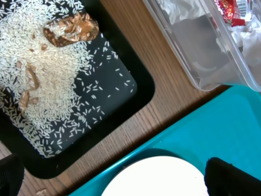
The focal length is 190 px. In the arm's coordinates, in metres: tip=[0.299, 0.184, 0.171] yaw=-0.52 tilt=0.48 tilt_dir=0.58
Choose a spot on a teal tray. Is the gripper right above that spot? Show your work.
Teal tray: at (256, 126)
Going straight down, the gripper lands at: (86, 117)
Offset right in the picture ≈ 0.293 m
Offset up in the picture ≈ -0.023 m
Picture right, in the arm's axes = (cos(yaw), sin(yaw)) = (cos(-0.52), sin(-0.52)) = (0.868, -0.497)
Picture up, in the arm's axes = (-sin(yaw), cos(yaw)) = (0.497, 0.868)
Move = offset right × picture right + offset up × picture up = 0.293 × (0.868, -0.497) + (-0.023) × (0.497, 0.868) = (0.243, -0.166) m
New position = tip + move = (0.299, 0.184) + (0.243, -0.166) = (0.542, 0.018) m
Distance to move = √(0.243² + (-0.166)²) = 0.294 m
Lined up (within 0.02 m)? 0.294 ≥ 0.02, so no
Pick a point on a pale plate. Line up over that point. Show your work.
Pale plate: at (150, 179)
Going straight down, the gripper lands at: (86, 117)
Offset right in the picture ≈ 0.096 m
Offset up in the picture ≈ -0.095 m
Picture right, in the arm's axes = (cos(yaw), sin(yaw)) = (cos(-0.52), sin(-0.52)) = (0.868, -0.497)
Picture up, in the arm's axes = (-sin(yaw), cos(yaw)) = (0.497, 0.868)
Move = offset right × picture right + offset up × picture up = 0.096 × (0.868, -0.497) + (-0.095) × (0.497, 0.868) = (0.036, -0.130) m
New position = tip + move = (0.299, 0.184) + (0.036, -0.130) = (0.335, 0.054) m
Distance to move = √(0.036² + (-0.130)²) = 0.135 m
Lined up already (within 0.02 m)? 0.135 ≥ 0.02, so no
